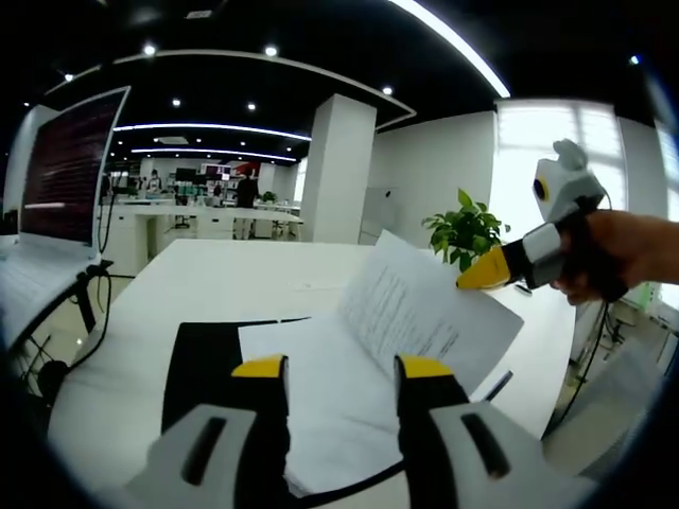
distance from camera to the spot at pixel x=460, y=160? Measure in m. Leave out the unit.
2.495
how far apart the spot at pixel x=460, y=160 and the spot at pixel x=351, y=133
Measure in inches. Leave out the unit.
61.5
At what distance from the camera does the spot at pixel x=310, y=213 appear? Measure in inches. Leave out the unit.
119.6
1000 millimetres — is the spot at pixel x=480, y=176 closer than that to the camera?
No
